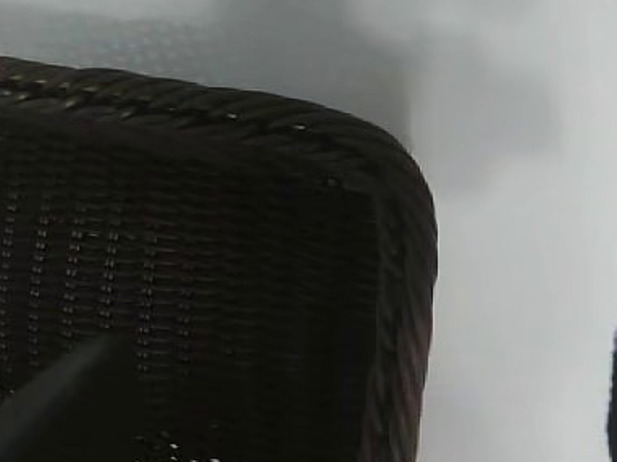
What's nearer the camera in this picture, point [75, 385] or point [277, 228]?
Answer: point [75, 385]
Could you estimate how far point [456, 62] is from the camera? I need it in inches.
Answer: 12.8 in
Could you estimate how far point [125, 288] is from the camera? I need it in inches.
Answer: 15.0 in
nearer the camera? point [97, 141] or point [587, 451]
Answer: point [587, 451]
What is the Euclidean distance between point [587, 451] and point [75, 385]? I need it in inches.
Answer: 10.0 in
